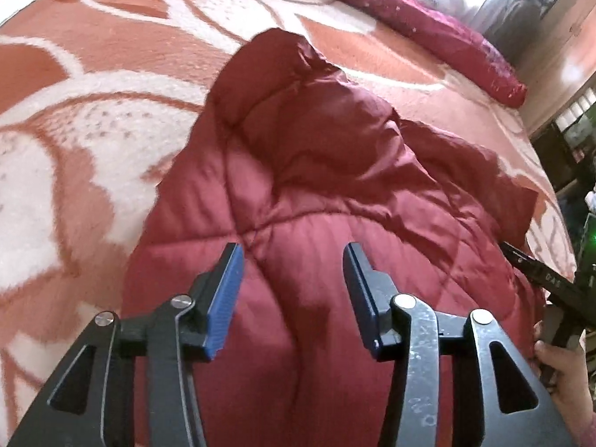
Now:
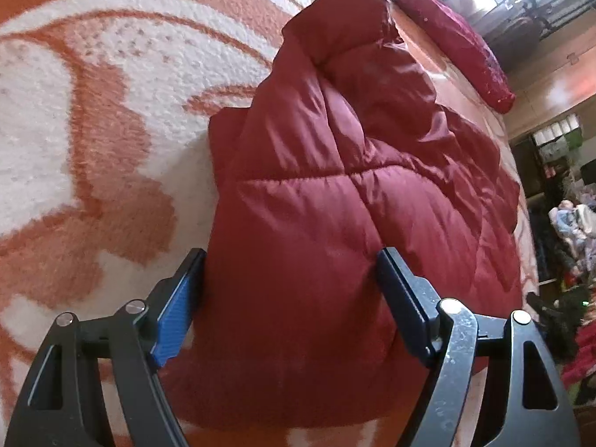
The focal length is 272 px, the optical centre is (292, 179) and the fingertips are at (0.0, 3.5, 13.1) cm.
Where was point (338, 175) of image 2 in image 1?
[225, 236]
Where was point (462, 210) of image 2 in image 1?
[418, 243]
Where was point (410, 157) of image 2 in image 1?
[342, 200]
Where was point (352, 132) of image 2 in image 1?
[248, 192]
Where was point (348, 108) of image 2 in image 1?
[253, 167]
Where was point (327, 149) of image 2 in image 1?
[212, 215]
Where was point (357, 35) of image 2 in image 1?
[264, 82]
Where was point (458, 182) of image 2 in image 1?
[410, 214]
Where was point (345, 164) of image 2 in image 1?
[237, 225]
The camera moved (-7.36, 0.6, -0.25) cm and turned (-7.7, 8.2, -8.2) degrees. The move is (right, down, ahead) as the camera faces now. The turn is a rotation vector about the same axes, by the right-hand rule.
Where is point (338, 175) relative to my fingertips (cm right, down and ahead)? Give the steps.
Same point in image 1: (225, 236)
Lens distortion: small
Corrected for the turn = (225, 236) rotated by (7.7, -8.2, 8.2) degrees = (178, 187)
Disparity in x = 178 - 338 = -160 px
Pixels from centre = 178 - 292 = -114 px
Depth = (focal length · move right - pixels from centre · move ahead) / disparity = (272 · (-7.36) - (-114) · (-0.25)) / (-160) = (-2001.92 - 28.5) / (-160) = -2030.42 / (-160) = 12.7 cm
Right of the camera = (x - centre x) · depth / focal length = (338 - 292) · 12.7 / 272 = 2.1 cm
Down from the camera = (y - centre y) · depth / focal length = (175 - 179) · 12.7 / 272 = -0.2 cm
From the fingertips = (right, down, depth) - fingertips = (2.1, -0.2, 12.7) - (0.0, 3.5, 13.1) = (2.1, -3.7, -0.4) cm
Between the fingers? no
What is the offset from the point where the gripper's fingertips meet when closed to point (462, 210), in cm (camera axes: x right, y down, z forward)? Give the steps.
Same point in image 1: (418, 243)
Lens distortion: too large to triangulate
Estimated depth ≈ 17.1 cm
Right of the camera ≈ 12.5 cm
Down from the camera ≈ 2.3 cm
From the fingertips = (right, down, depth) - fingertips = (12.5, 2.3, 17.1) - (0.0, 3.5, 13.1) = (12.5, -1.2, 4.0) cm
Between the fingers? no
